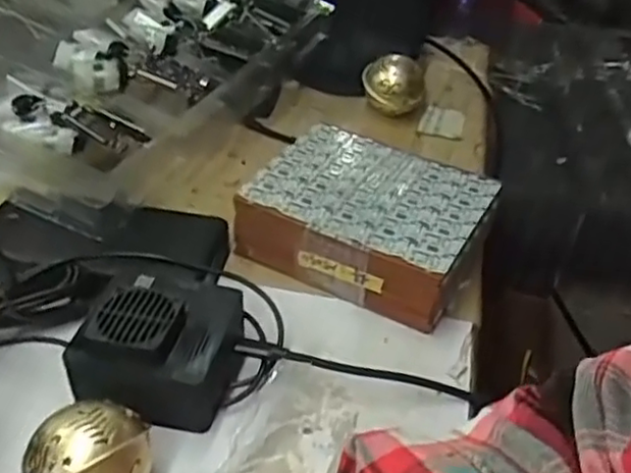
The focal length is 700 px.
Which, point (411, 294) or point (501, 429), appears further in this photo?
point (411, 294)

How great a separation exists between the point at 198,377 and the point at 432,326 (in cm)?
15.8

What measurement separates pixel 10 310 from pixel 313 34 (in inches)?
15.64

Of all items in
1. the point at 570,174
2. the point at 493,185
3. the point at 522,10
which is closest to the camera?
the point at 493,185

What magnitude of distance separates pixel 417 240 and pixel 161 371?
17.3 cm

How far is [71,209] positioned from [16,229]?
0.140 feet

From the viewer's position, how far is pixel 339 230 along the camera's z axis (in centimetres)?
44.5

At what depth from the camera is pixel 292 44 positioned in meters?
0.638

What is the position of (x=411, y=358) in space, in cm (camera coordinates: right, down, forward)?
(5.9, 7.5, 42.9)

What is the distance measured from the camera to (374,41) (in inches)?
28.82

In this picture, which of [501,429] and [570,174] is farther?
[570,174]

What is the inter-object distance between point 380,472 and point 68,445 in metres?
0.138

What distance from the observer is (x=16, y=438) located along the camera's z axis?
1.247 ft

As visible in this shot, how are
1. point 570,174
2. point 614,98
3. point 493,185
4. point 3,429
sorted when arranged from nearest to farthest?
point 3,429 < point 493,185 < point 570,174 < point 614,98

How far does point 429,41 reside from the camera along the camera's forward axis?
2.421ft

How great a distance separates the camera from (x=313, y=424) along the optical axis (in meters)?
0.392

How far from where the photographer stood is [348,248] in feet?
1.440

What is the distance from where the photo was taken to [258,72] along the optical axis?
600 millimetres

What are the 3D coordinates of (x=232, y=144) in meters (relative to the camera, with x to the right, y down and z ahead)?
(-0.070, -0.079, 0.599)

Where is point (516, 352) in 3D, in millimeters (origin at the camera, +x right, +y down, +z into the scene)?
(296, 171, 1015)

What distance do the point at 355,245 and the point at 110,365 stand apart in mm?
158

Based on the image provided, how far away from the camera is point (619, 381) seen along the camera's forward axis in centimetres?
29.9

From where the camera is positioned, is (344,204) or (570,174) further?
(570,174)
